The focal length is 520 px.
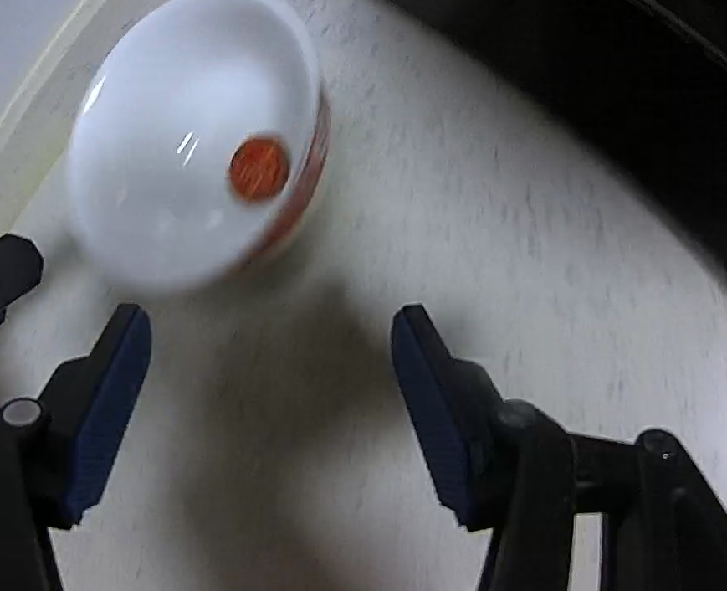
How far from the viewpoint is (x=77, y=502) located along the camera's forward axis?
0.221 feet

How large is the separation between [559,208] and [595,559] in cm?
10.8

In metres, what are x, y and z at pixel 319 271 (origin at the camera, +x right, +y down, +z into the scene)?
(-0.014, -0.008, 0.167)

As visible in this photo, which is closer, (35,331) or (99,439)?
(99,439)

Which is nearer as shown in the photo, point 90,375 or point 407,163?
point 90,375

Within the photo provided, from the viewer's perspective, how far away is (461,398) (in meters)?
0.09

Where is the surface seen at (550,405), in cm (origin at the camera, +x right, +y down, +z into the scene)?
(5.4, 3.3, 13.9)

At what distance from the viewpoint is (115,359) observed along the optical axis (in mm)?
91

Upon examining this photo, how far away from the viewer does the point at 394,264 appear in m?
0.16

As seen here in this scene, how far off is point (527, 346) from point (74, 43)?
0.20m

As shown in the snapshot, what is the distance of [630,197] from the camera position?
138 millimetres

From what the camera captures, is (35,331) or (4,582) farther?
(35,331)

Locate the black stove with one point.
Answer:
[708,12]

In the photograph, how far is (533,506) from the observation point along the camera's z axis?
6.8cm

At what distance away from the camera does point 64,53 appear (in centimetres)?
16.6

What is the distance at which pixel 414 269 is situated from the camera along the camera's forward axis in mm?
155

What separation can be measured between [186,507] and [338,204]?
0.13 m

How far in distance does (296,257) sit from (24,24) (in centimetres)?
14.3
